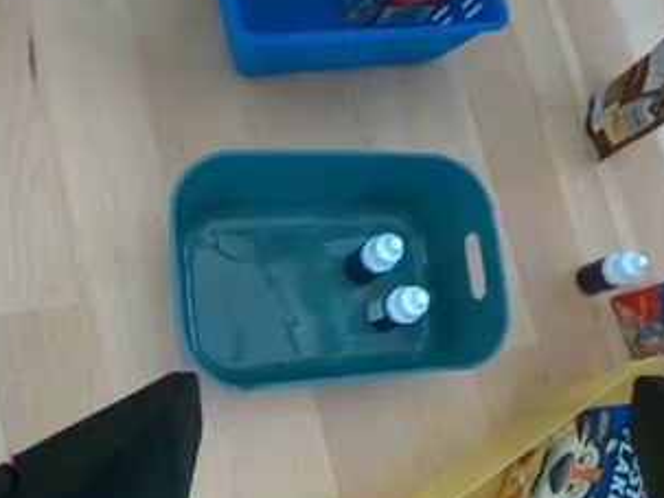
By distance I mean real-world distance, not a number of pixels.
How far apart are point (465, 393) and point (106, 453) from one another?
0.329 metres

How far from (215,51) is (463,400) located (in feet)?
0.759

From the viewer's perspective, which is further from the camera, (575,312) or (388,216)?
(575,312)

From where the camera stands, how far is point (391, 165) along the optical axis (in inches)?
13.64

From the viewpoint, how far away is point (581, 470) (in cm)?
32.3

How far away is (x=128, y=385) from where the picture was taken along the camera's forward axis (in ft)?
1.089

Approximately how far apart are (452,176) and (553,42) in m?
0.178

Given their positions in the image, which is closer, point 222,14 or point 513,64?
point 222,14

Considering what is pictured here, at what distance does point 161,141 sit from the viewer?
0.369 metres

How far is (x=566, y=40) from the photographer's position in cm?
47.5

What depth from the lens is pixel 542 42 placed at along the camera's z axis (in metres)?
0.469

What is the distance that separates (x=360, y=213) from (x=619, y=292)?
17.6cm

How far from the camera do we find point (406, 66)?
429mm

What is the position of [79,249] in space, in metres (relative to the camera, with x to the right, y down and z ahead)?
(-0.119, 0.000, 0.342)

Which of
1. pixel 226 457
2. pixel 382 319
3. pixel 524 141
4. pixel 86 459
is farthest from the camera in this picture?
pixel 524 141

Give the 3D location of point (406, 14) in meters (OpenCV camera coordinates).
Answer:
(0.041, -0.127, 0.392)

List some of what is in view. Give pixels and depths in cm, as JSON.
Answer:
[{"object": "tiny bottle", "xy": [612, 275], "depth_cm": 40.0}]

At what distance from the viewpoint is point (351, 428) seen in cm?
36.0
